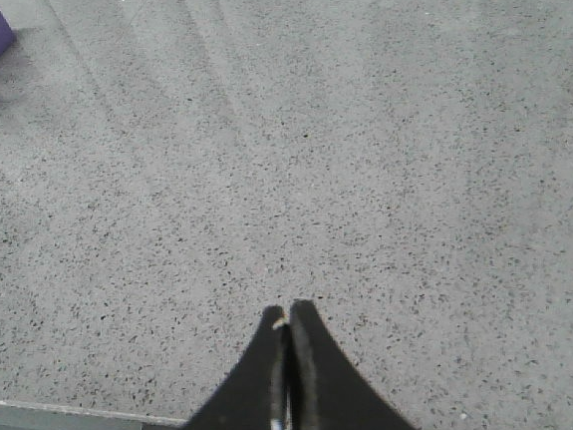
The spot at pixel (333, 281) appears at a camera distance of 28 cm.
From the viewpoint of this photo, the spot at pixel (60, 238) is 35 cm away.
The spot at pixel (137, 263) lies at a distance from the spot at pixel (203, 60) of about 24 cm.
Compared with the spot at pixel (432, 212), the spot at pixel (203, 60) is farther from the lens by 18 cm.
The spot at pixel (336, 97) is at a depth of 40 cm.
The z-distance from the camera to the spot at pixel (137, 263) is 32 cm.
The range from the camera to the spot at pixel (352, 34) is 46 cm.
